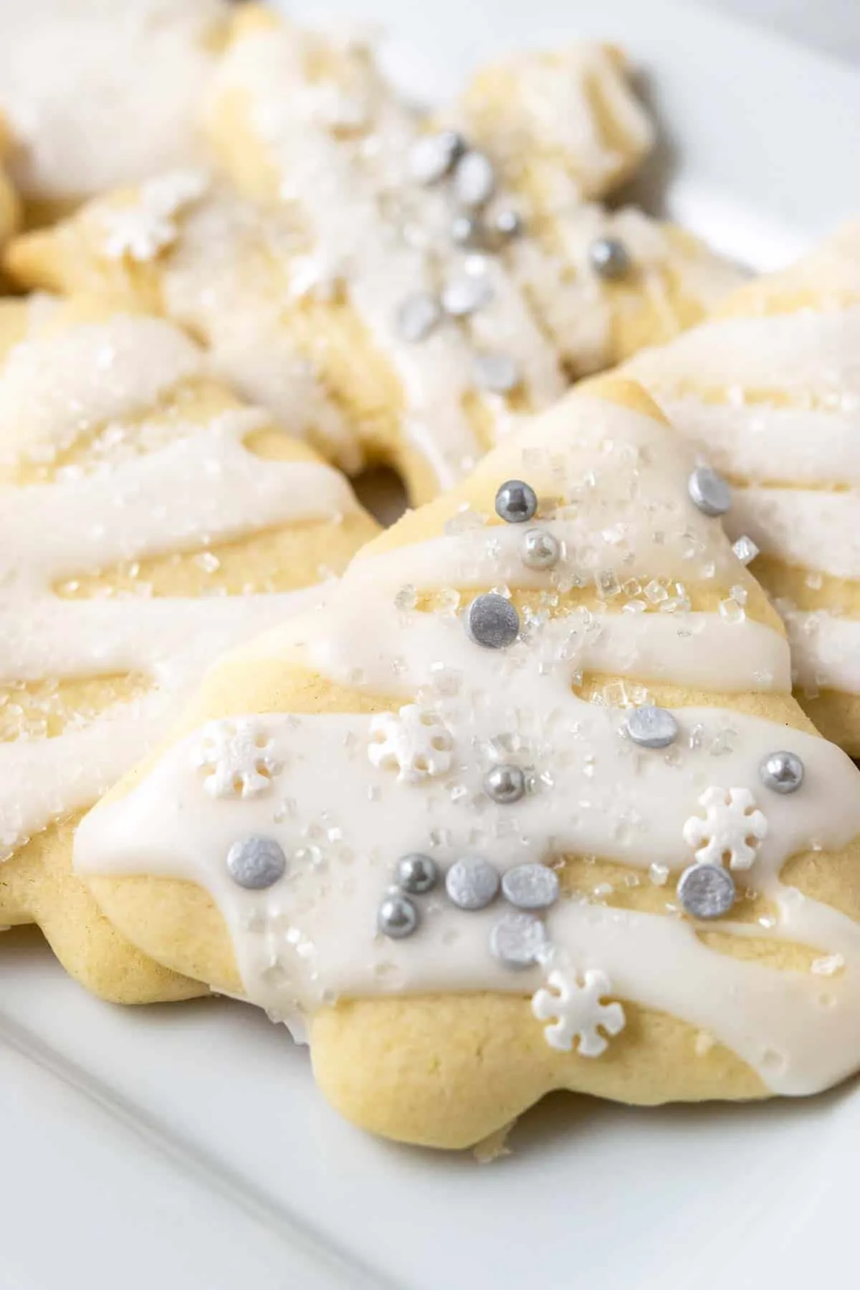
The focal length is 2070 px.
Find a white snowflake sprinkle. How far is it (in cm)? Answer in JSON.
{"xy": [151, 216], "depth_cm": 18.4}
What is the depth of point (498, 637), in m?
0.15
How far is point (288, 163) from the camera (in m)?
0.18
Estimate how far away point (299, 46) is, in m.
0.19
